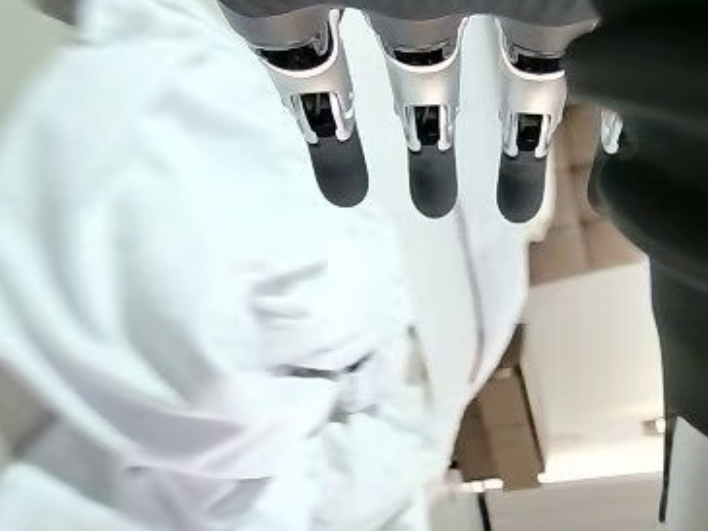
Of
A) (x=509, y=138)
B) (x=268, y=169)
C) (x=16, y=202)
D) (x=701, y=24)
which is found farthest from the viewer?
(x=268, y=169)

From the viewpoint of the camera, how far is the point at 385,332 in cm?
35.4

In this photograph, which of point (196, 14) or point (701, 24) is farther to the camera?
point (196, 14)

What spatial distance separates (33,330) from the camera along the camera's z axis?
220 millimetres

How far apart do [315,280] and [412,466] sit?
18.1 cm

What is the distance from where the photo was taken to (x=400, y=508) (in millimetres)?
379

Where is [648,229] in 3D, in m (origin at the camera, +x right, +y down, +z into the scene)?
(0.030, -0.004, 0.057)

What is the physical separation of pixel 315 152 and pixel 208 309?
3.49 inches

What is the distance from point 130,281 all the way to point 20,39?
11.9 centimetres

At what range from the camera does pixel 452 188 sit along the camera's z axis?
0.173 m

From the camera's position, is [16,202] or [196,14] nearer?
[16,202]

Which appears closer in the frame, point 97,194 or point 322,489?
point 97,194

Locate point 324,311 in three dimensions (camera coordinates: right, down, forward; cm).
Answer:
(-1.3, 2.2, 28.7)

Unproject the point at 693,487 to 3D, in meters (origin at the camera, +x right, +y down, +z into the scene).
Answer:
(0.039, 0.025, 0.061)

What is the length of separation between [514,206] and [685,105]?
0.119m

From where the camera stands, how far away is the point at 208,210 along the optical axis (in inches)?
10.29

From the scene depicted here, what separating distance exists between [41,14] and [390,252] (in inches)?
7.88

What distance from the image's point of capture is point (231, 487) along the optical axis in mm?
279

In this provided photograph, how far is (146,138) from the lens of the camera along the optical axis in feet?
0.880

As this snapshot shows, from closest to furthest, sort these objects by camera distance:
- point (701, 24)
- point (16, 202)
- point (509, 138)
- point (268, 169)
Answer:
point (701, 24) → point (509, 138) → point (16, 202) → point (268, 169)

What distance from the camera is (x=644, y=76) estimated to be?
5.2 cm

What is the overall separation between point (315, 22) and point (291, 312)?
0.176m

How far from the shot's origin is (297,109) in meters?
0.146
